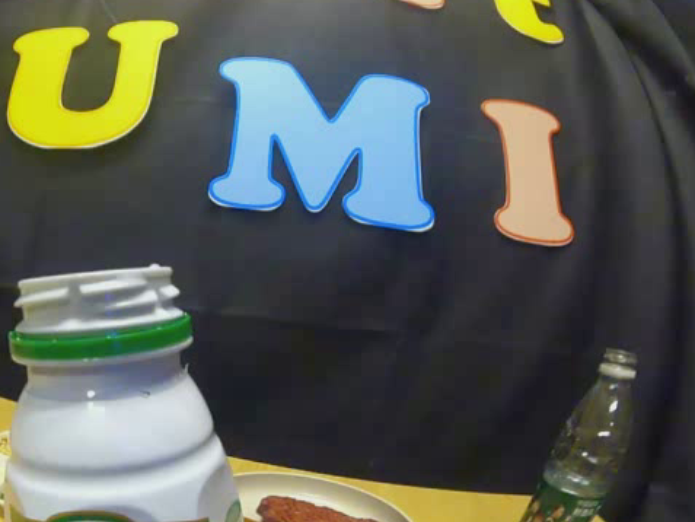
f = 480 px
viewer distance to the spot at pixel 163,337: 8 cm
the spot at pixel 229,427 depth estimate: 63 cm
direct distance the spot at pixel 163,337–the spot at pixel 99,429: 2 cm
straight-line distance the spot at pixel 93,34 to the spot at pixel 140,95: 18 cm
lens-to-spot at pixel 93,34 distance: 65 cm
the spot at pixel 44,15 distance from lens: 64 cm
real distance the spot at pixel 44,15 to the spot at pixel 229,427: 88 cm
